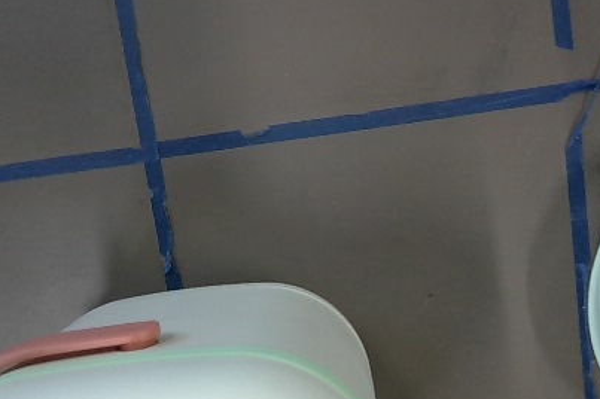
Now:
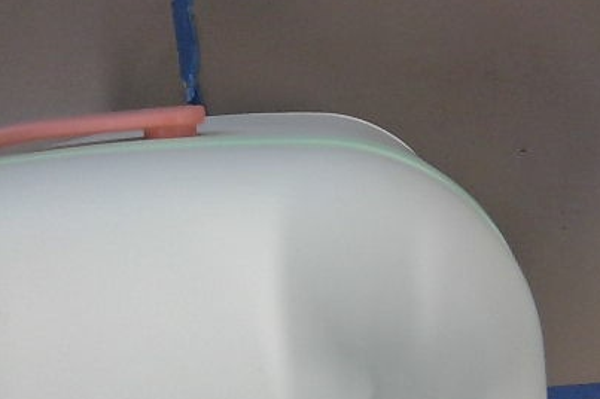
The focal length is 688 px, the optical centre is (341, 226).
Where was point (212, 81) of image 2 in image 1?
[184, 255]
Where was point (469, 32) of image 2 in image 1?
[380, 208]
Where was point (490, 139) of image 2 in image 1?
[404, 288]
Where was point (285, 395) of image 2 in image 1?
out of view
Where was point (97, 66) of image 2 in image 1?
[96, 249]
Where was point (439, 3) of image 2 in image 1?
[355, 189]
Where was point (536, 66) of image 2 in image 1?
[434, 231]
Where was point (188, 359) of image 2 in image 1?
out of view
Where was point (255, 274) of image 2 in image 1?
out of view
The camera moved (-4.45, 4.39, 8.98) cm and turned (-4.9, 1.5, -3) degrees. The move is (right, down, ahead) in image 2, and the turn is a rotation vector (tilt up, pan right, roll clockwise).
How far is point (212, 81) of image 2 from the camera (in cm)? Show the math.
Match in image 1: (184, 255)
Lens distortion: small
Without the rotation = (184, 255) rotated by (4.9, -1.5, 3) degrees = (165, 187)
Disparity in y = 187 − 81 = 106 px
Pixels from centre = 187 − 226 = -39 px
Depth = (focal length × move down − pixels from centre × move ahead) / disparity = (688 × 4.39 − (-39) × 8.98) / 106 = (3020.32 − (-350.22)) / 106 = 3370.54 / 106 = 31.8 cm
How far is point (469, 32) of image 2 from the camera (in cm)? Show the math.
Match in image 1: (380, 208)
Lens distortion: small
Without the rotation = (380, 208) rotated by (4.9, -1.5, 3) degrees = (365, 151)
Disparity in y = 151 − 32 = 119 px
Pixels from centre = 151 − 226 = -75 px
Depth = (focal length × move down − pixels from centre × move ahead) / disparity = (688 × 4.39 − (-75) × 8.98) / 119 = (3020.32 − (-673.5)) / 119 = 3693.82 / 119 = 31.0 cm
